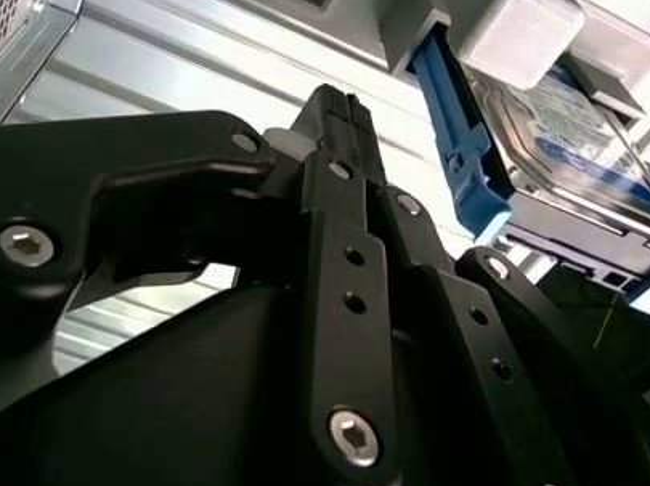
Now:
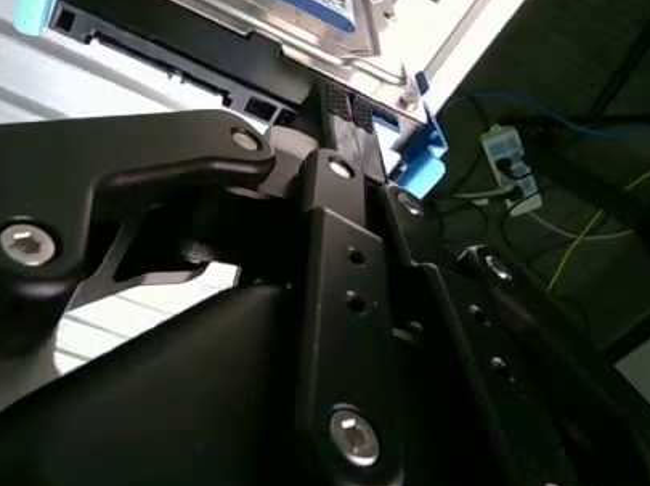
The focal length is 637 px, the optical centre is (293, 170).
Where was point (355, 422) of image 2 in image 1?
on the gripper
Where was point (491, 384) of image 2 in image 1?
on the gripper
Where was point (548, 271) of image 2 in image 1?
hidden
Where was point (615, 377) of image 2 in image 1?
on the gripper
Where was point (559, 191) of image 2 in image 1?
hidden
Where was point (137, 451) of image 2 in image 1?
on the gripper
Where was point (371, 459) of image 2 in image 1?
on the gripper
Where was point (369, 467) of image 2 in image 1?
on the gripper
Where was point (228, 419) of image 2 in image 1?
on the gripper
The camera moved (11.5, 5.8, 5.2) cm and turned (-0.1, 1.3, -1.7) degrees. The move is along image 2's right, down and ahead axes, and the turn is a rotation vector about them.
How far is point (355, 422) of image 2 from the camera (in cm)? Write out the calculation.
In image 1: it moves with the camera, so can't triangulate
Depth ≈ 6.6 cm
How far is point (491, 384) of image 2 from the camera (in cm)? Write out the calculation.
In image 1: it moves with the camera, so can't triangulate
Depth ≈ 8.1 cm
